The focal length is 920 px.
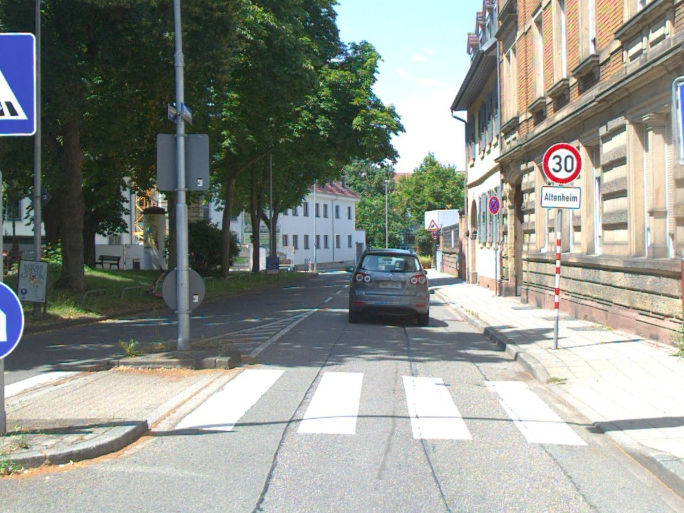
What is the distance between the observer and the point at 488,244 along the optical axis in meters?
35.0

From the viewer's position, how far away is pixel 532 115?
24.7 metres

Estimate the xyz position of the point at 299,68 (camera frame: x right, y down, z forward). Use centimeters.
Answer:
(-157, -658, 3380)

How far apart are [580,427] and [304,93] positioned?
29.6 meters

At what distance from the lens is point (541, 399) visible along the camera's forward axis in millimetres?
10331

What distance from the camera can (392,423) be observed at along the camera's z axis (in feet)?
27.7

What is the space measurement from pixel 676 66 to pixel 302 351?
22.5 feet

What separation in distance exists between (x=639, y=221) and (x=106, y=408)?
32.8 ft

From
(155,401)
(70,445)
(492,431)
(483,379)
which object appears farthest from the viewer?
(483,379)

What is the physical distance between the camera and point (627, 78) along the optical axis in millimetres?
15357

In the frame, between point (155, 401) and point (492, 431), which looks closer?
point (492, 431)

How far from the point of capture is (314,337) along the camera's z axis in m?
16.6

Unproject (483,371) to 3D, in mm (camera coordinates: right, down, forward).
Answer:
(1919, 1489, 12564)

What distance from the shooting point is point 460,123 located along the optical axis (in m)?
43.5

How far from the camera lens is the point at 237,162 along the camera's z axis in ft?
145

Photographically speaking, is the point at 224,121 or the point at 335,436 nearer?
the point at 335,436

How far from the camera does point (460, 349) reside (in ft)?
50.4

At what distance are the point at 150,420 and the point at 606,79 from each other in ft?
40.9

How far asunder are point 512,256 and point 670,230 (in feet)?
49.5

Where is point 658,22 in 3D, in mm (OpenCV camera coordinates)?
(4907, -3468, 14365)

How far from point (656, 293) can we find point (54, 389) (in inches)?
369

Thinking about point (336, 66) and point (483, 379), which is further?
point (336, 66)

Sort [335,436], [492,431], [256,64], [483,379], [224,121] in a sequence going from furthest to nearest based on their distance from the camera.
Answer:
[224,121] → [256,64] → [483,379] → [492,431] → [335,436]
